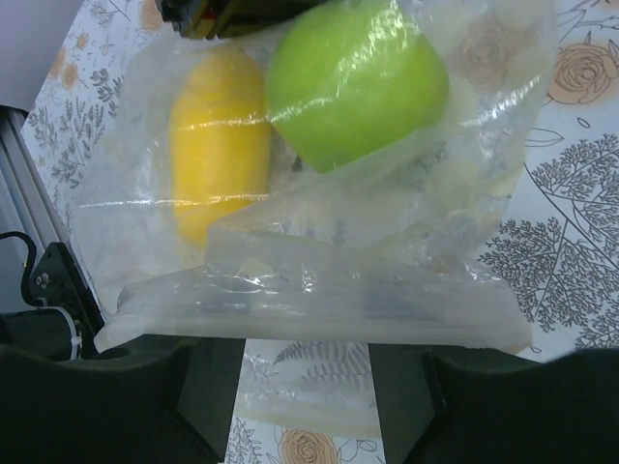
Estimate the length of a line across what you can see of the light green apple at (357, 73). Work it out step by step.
Physical span ≈ 7.2 cm
Opposite edges: (269, 112), (428, 42)
Span in the image = √((428 - 269)² + (112 - 42)²) = 174 px
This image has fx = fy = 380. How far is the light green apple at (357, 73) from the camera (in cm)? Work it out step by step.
Distance from the camera = focal length × physical span / span in the image = 380 × 7.2 / 174 = 15.7 cm
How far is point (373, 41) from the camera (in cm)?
14.6
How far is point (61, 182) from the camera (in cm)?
38.8
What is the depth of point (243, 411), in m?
0.24
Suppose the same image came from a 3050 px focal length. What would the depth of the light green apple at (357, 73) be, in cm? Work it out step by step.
Distance from the camera = focal length × physical span / span in the image = 3050 × 7.2 / 174 = 126.2 cm
